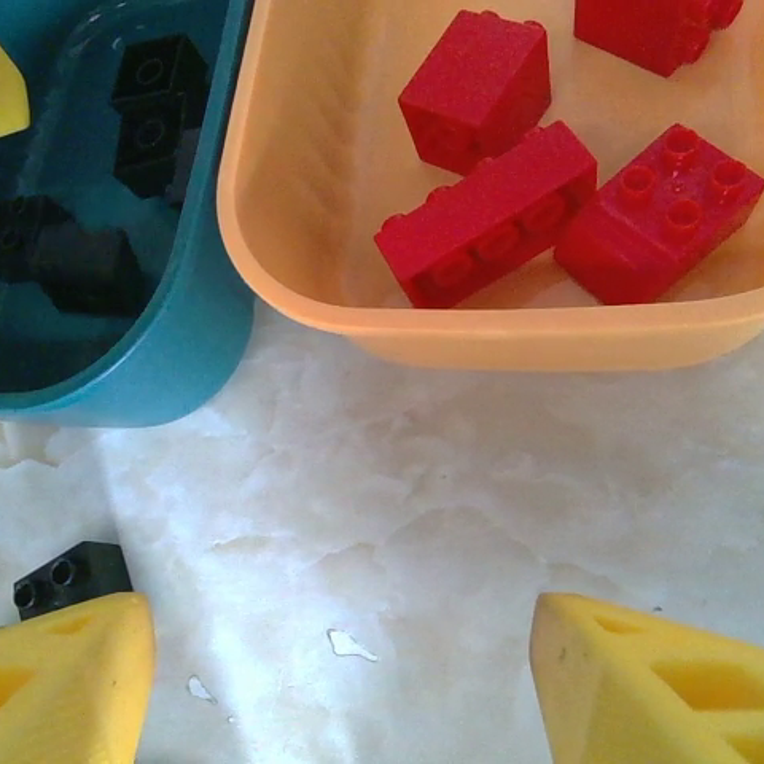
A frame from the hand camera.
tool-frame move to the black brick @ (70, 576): Left 8.7 cm, down 7.0 cm and forward 8.7 cm
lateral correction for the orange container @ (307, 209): Left
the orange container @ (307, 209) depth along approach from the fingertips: 14.7 cm
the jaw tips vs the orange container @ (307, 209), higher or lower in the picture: Lower
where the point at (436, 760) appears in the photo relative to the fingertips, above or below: Below
